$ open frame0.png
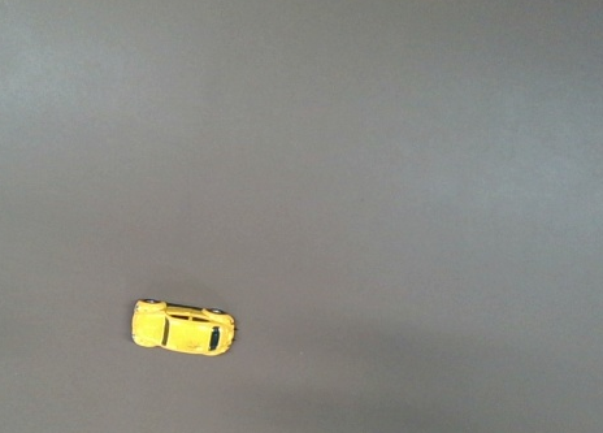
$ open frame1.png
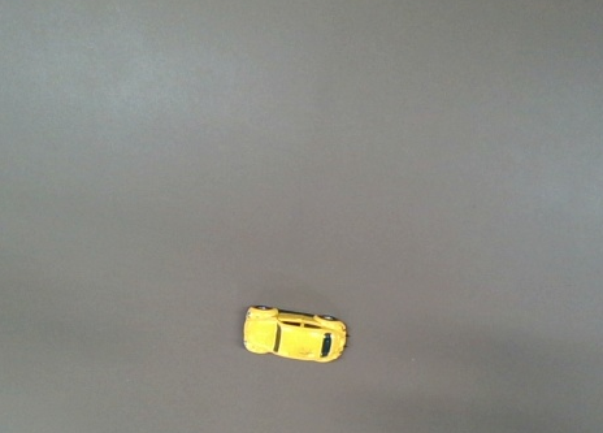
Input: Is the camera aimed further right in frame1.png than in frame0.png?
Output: no
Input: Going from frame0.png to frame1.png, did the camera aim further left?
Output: yes
